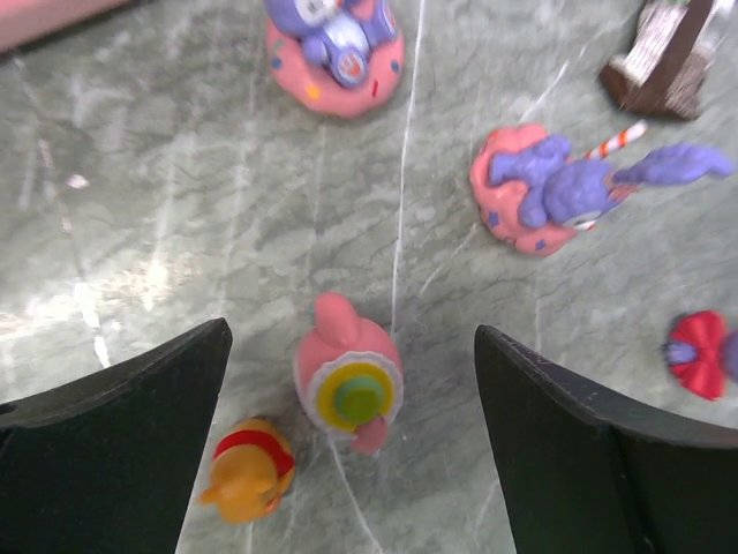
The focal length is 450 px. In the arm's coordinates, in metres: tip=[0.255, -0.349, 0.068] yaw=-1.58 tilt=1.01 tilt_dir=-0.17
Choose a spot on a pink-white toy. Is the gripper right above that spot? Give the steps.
Pink-white toy: pixel (347, 360)
Where the gripper would land: (346, 333)
Error right in the image ≈ -0.001 m
Error up in the image ≈ -0.008 m
Image right, in the arm's axes = (cos(yaw), sin(yaw)) = (cos(-1.58), sin(-1.58)) = (-0.009, -1.000)
Image up, in the arm's axes = (-sin(yaw), cos(yaw)) = (1.000, -0.009)
Move = error right × image right + error up × image up = -0.001 × (-0.009, -1.000) + (-0.008) × (1.000, -0.009) = (-0.008, 0.001) m
Target = tip + move = (0.255, -0.349) + (-0.008, 0.001) = (0.247, -0.348) m
Distance to move = √((-0.008)² + 0.001²) = 0.008 m
Lined up (within 0.02 m)? 0.008 < 0.02, so yes
